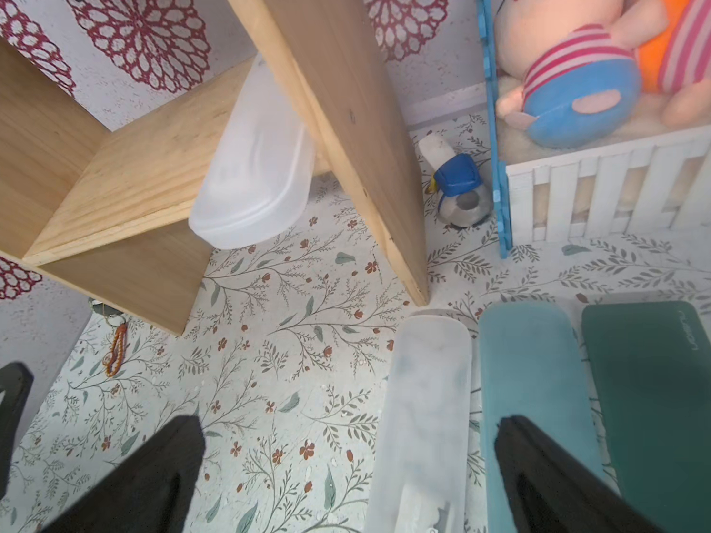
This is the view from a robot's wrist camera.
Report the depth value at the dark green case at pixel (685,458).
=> 7.9 in.
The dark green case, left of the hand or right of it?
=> Right.
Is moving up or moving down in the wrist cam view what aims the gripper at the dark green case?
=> Down.
